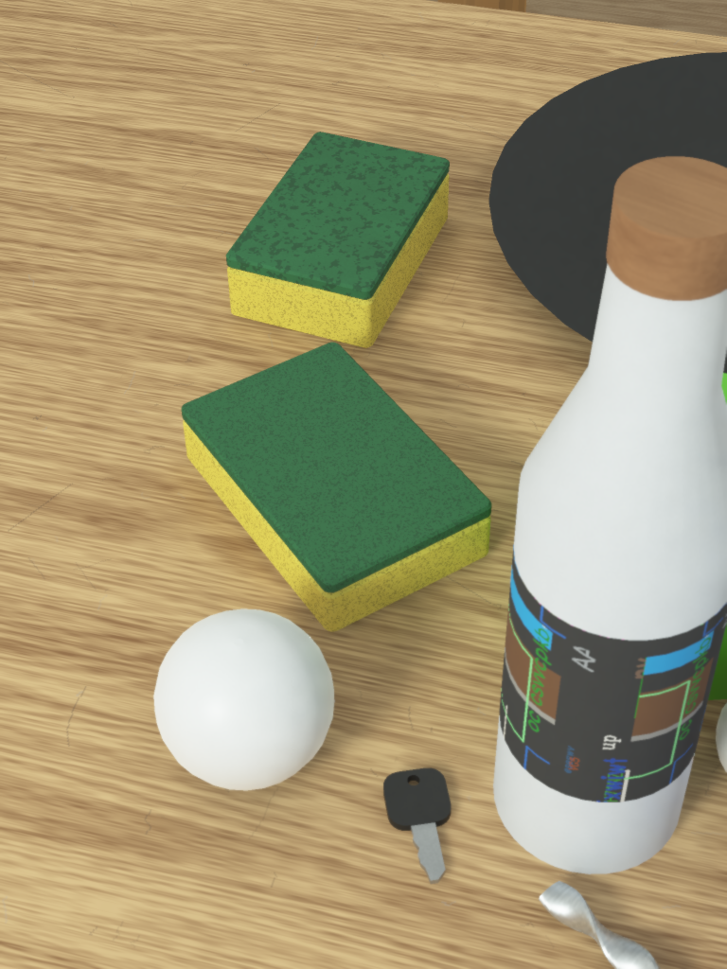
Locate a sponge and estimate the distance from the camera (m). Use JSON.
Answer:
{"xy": [336, 484], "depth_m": 0.567}

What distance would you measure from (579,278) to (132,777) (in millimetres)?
294

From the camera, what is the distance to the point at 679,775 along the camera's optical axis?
464 mm

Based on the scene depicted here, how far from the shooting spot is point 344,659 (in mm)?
547

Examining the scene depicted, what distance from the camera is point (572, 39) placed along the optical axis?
83.1 cm

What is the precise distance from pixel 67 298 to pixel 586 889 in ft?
1.140

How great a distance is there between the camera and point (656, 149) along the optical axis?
29.58 inches

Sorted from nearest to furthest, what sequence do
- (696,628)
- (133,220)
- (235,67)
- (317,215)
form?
(696,628), (317,215), (133,220), (235,67)

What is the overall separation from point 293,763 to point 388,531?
3.92 inches

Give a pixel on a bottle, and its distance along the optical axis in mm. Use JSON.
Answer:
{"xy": [624, 544], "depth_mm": 385}

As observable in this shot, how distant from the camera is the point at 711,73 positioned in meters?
0.781

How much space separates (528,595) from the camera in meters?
0.418

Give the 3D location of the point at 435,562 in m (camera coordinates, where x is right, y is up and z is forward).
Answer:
(0.026, -0.028, 0.561)

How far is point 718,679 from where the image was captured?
525mm

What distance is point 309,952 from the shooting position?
0.471m

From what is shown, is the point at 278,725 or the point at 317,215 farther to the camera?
the point at 317,215

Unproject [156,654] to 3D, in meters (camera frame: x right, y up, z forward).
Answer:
(-0.072, -0.059, 0.549)

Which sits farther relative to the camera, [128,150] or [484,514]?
[128,150]

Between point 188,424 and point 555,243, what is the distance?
0.195m
